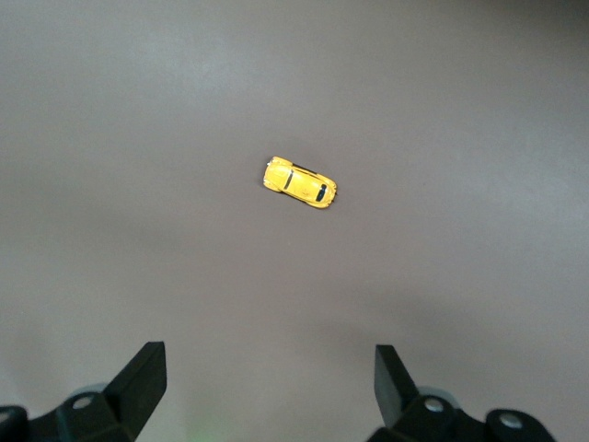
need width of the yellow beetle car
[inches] 1.7 inches, roughly.
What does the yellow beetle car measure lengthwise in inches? 4.2 inches end to end.
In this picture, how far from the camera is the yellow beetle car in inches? Its depth is about 19.7 inches.
